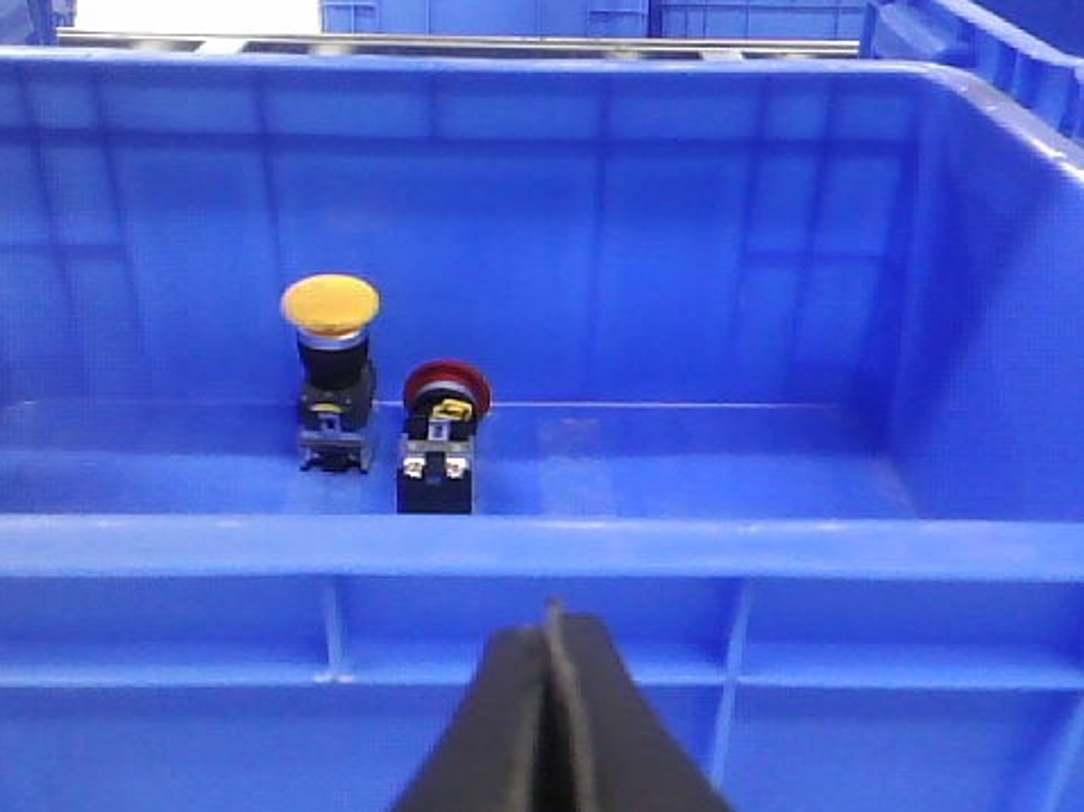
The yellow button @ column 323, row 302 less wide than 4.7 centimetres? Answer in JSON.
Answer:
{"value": true}
